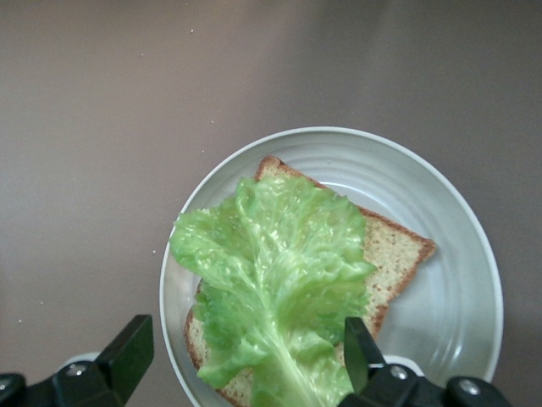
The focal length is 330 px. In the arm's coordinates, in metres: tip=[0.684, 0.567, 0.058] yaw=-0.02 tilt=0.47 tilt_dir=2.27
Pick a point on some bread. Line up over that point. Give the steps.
Bread: at (395, 253)
Where the gripper would land: (256, 322)
Error right in the image ≈ 0.072 m
Error up in the image ≈ 0.034 m
Image right, in the arm's axes = (cos(yaw), sin(yaw)) = (cos(-0.02), sin(-0.02)) = (1.000, -0.020)
Image up, in the arm's axes = (-sin(yaw), cos(yaw)) = (0.020, 1.000)
Move = error right · image right + error up · image up = 0.072 · (1.000, -0.020) + 0.034 · (0.020, 1.000) = (0.073, 0.033) m
New position = tip + move = (0.684, 0.567) + (0.073, 0.033) = (0.757, 0.600) m
Length of the move = √(0.073² + 0.033²) = 0.080 m
Lined up before moving (within 0.02 m)? 0.080 ≥ 0.02, so no
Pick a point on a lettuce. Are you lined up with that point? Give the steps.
Lettuce: at (279, 271)
Where the gripper would land: (256, 322)
Error right in the image ≈ 0.012 m
Error up in the image ≈ 0.025 m
Image right, in the arm's axes = (cos(yaw), sin(yaw)) = (cos(-0.02), sin(-0.02)) = (1.000, -0.020)
Image up, in the arm's axes = (-sin(yaw), cos(yaw)) = (0.020, 1.000)
Move = error right · image right + error up · image up = 0.012 · (1.000, -0.020) + 0.025 · (0.020, 1.000) = (0.013, 0.025) m
New position = tip + move = (0.684, 0.567) + (0.013, 0.025) = (0.697, 0.592) m
Length of the move = √(0.013² + 0.025²) = 0.028 m
Lined up (within 0.02 m)? 0.028 ≥ 0.02, so no
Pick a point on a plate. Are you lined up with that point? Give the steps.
Plate: at (444, 326)
Where the gripper would land: (256, 322)
Error right in the image ≈ 0.094 m
Error up in the image ≈ -0.005 m
Image right, in the arm's axes = (cos(yaw), sin(yaw)) = (cos(-0.02), sin(-0.02)) = (1.000, -0.020)
Image up, in the arm's axes = (-sin(yaw), cos(yaw)) = (0.020, 1.000)
Move = error right · image right + error up · image up = 0.094 · (1.000, -0.020) + (-0.005) · (0.020, 1.000) = (0.094, -0.007) m
New position = tip + move = (0.684, 0.567) + (0.094, -0.007) = (0.778, 0.560) m
Length of the move = √(0.094² + (-0.007)²) = 0.094 m
Lined up (within 0.02 m)? 0.094 ≥ 0.02, so no
